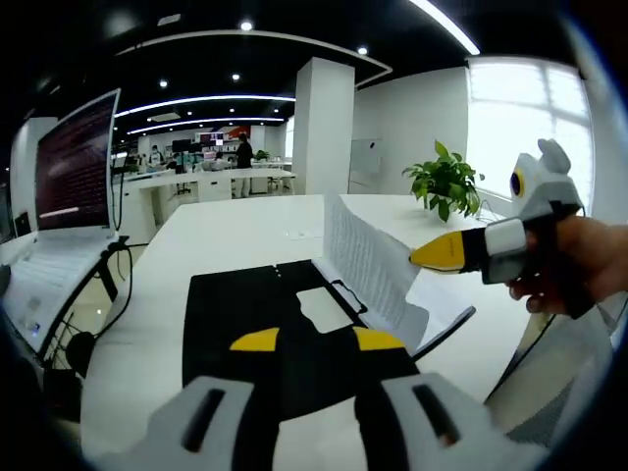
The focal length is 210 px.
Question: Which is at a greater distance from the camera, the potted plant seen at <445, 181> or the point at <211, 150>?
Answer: the point at <211, 150>

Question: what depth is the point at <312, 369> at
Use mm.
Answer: 215 mm

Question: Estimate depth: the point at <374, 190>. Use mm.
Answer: 3407 mm

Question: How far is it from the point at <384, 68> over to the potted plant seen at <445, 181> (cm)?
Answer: 313.1 cm

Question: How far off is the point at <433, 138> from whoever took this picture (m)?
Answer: 2.239 m

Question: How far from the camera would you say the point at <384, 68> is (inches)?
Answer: 97.6 in

